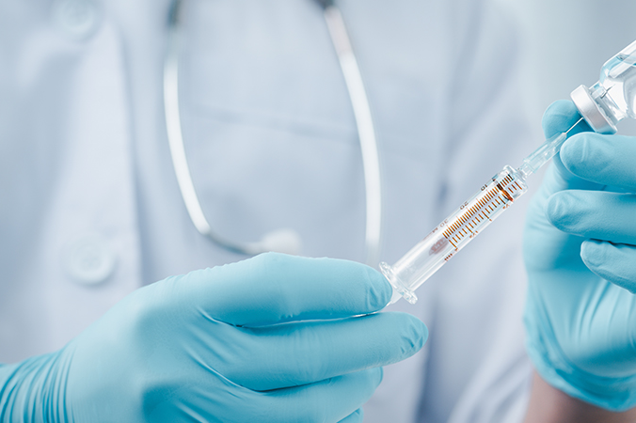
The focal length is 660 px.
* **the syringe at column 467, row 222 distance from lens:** 26.9 cm
